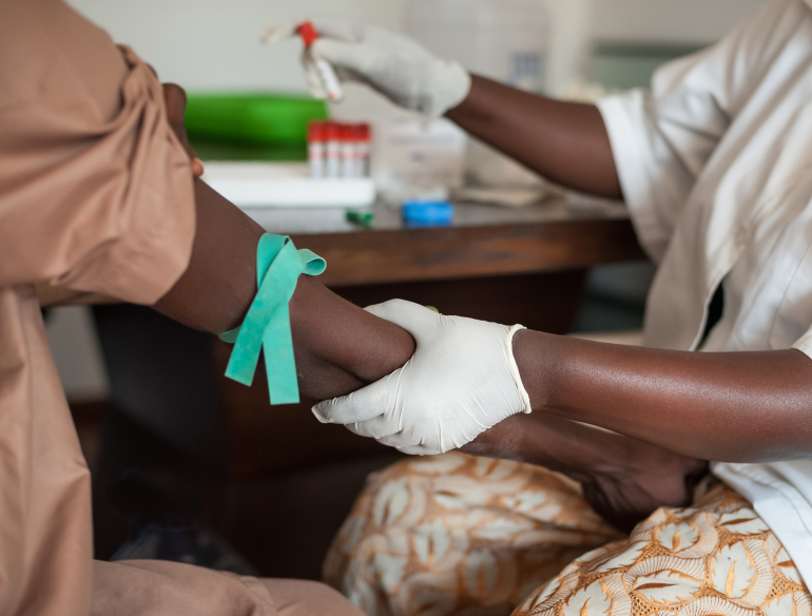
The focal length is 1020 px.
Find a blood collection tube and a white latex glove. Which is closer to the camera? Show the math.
Blood collection tube: at (320, 62), depth ≈ 107.6 cm
White latex glove: at (436, 384), depth ≈ 78.0 cm
Compare the depths: 78.0 < 107.6
Closer to the camera: white latex glove
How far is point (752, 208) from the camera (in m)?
0.931
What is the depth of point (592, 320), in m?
1.702
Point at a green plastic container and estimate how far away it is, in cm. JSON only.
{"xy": [251, 126], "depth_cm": 137.8}
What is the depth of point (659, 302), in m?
1.041
